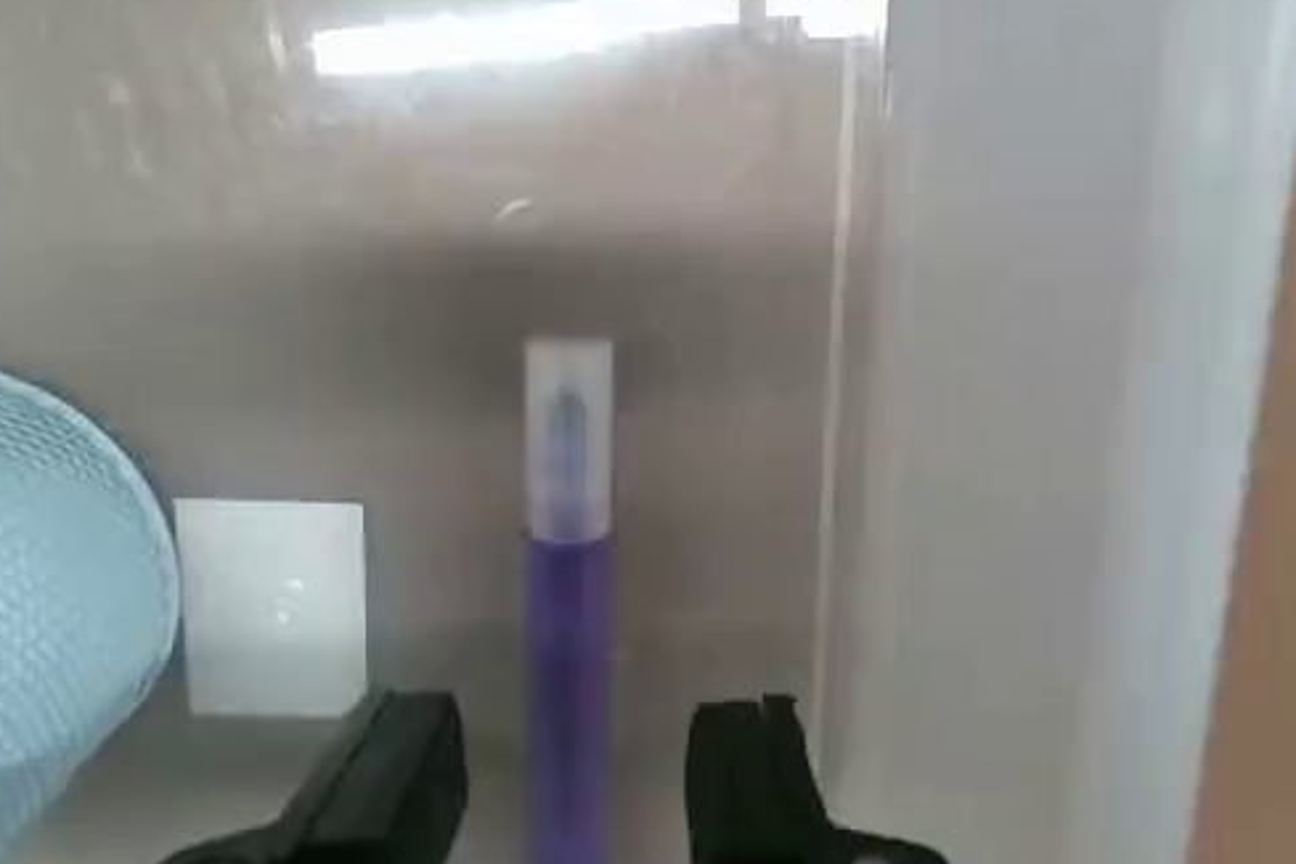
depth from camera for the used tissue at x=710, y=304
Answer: I don't see a used tissue.
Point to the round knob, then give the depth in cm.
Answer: I'd need a view that shows the round knob, and this one doesn't.
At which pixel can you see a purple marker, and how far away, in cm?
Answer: x=565, y=674, 20.2 centimeters
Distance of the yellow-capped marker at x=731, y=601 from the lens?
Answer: I can't answer that: there isn't a yellow-capped marker in the photo.
